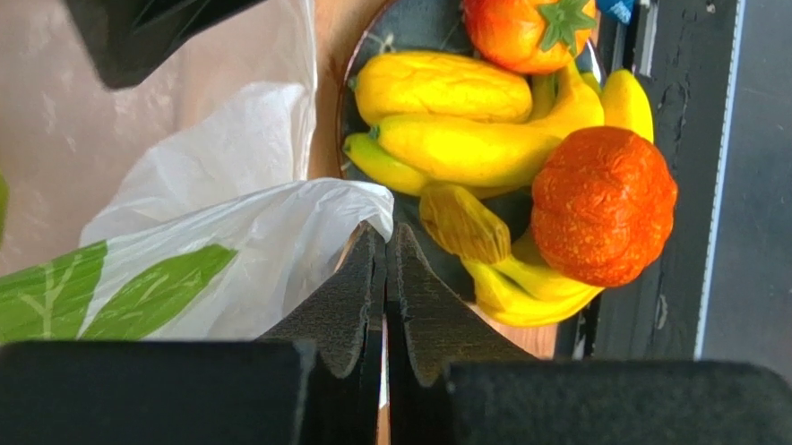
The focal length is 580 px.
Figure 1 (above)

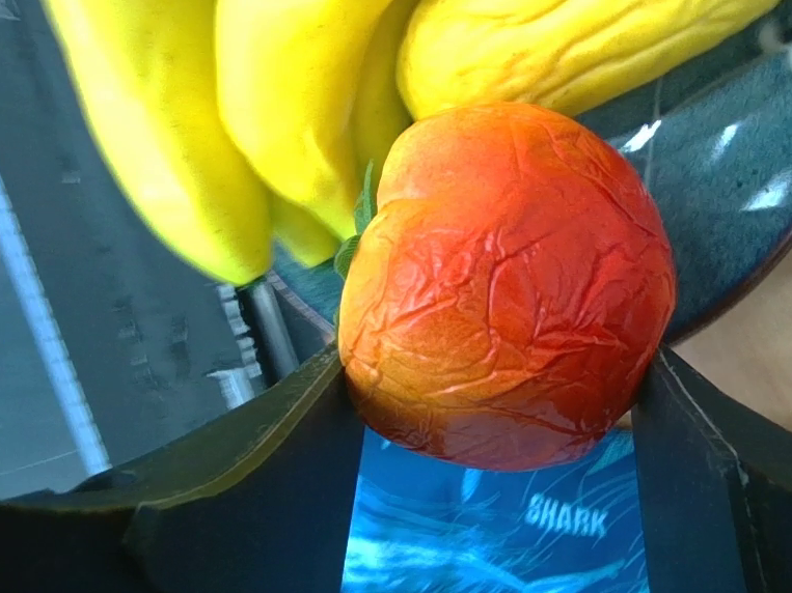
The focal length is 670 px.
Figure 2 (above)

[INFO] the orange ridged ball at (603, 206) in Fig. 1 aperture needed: 0.075 m
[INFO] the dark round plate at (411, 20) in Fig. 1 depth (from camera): 0.345 m
